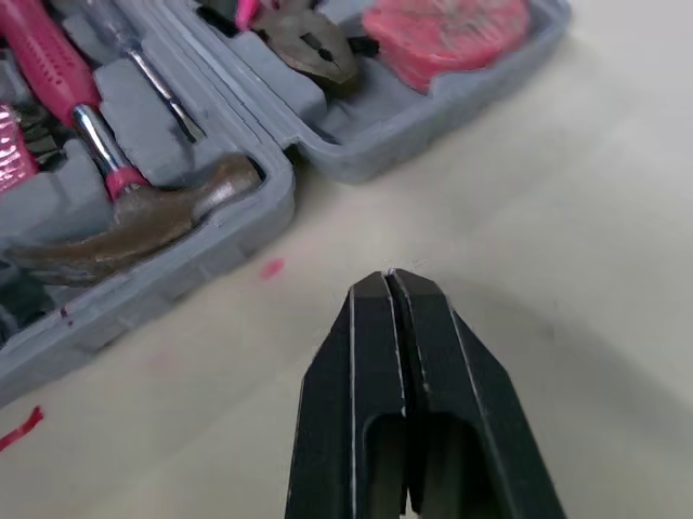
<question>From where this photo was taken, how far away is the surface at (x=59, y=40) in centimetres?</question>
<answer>17.3 cm</answer>
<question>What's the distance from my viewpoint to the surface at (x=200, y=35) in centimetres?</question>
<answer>16.8 cm</answer>
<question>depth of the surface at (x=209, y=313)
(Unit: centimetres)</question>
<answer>13.2 cm</answer>
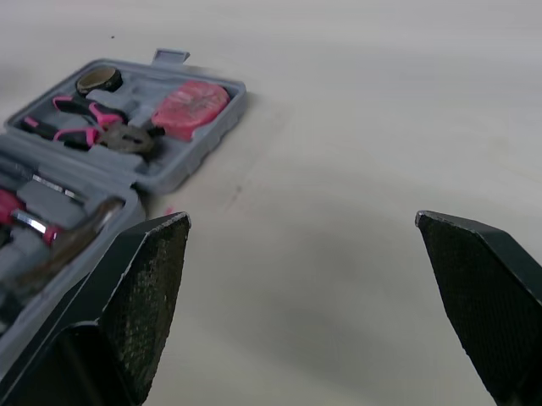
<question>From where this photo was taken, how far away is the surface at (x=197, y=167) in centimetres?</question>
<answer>23.7 cm</answer>
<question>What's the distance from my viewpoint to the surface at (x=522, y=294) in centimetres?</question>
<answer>5.9 cm</answer>
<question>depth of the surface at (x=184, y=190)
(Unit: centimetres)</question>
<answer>22.4 cm</answer>
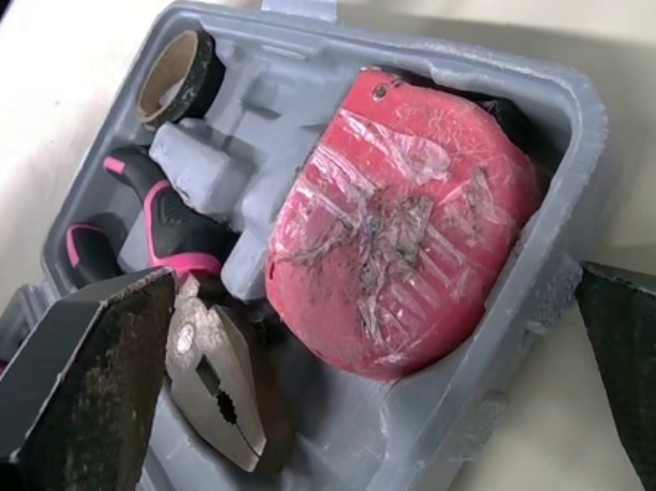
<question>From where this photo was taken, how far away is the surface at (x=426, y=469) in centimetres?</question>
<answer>9.1 cm</answer>
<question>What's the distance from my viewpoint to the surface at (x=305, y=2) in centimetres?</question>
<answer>16.2 cm</answer>
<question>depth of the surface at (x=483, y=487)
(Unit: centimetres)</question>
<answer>10.3 cm</answer>
